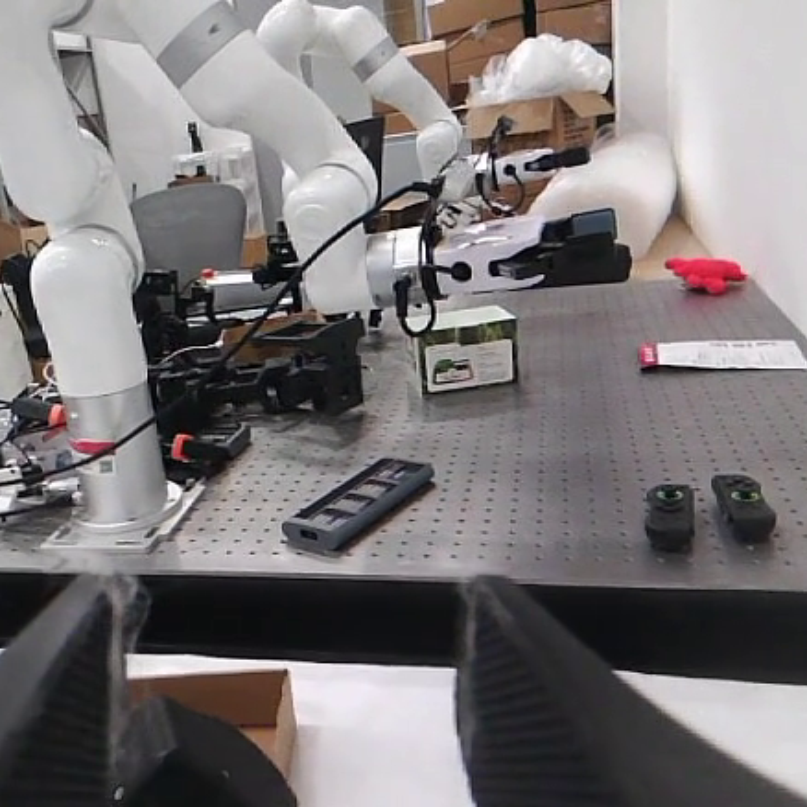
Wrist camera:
Side to side, the width of the box at (x=470, y=349) is about 0.5 feet.
